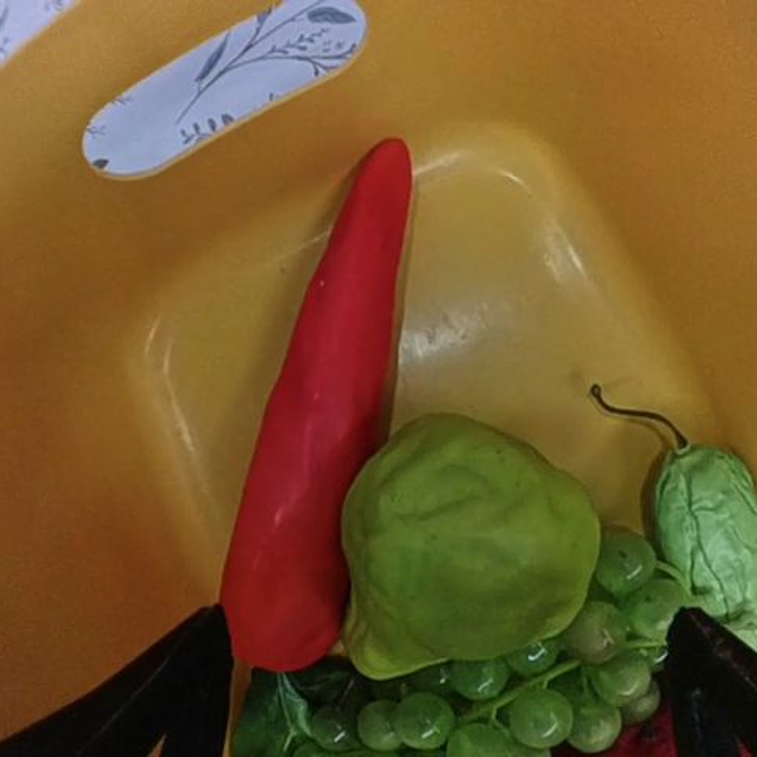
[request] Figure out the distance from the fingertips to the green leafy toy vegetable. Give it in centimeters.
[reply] 2.4 cm
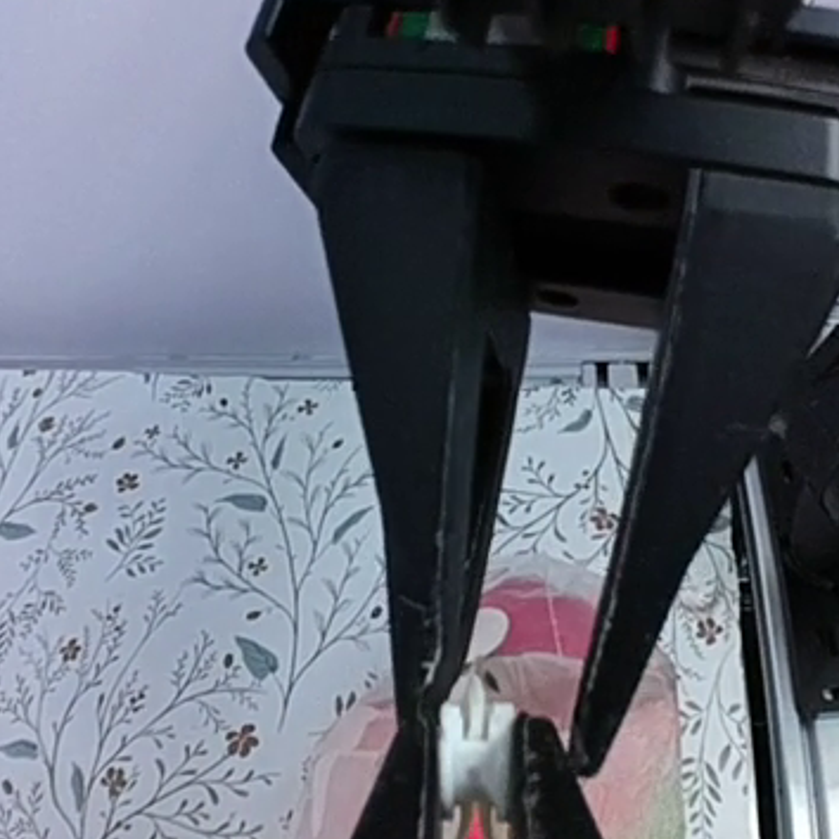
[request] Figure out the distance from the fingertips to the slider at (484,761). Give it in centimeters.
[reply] 0.5 cm
